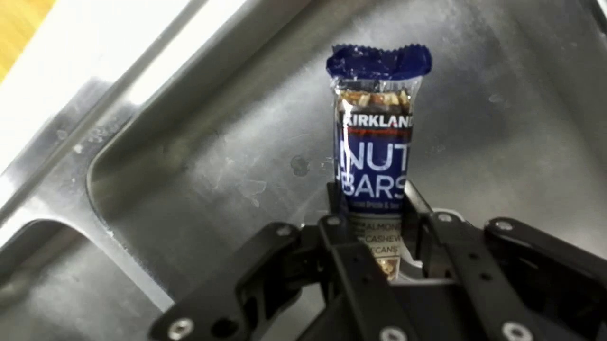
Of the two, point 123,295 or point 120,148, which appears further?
point 123,295

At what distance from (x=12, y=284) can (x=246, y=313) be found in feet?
1.82

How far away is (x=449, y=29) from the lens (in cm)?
28.7

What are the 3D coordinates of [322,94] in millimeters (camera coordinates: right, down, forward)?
(15, -72, 331)

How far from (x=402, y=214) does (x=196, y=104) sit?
0.823 feet

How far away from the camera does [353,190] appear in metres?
0.16

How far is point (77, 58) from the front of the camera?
0.22m

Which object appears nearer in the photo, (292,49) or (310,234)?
(310,234)

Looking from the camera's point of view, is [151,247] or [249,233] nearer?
[151,247]

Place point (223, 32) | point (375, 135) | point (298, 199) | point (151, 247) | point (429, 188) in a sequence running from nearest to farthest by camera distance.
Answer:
point (375, 135) → point (223, 32) → point (151, 247) → point (429, 188) → point (298, 199)

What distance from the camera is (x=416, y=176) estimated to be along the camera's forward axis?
342mm

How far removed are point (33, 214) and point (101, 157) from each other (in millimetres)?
97

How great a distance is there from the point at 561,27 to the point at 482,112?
81mm

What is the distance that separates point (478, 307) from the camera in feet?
0.25

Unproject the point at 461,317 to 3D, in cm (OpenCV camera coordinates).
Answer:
(3.7, 3.5, 8.4)

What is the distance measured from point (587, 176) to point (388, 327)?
0.33 metres

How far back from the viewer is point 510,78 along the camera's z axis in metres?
0.29

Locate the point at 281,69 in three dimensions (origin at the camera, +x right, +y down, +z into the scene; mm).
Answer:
(-23, -96, 328)

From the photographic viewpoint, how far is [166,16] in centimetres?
19.2

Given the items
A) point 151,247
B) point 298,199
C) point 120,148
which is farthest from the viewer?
point 298,199

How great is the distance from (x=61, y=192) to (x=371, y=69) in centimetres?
25.2

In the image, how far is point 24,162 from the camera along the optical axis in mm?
259

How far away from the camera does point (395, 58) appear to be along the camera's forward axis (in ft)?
0.48
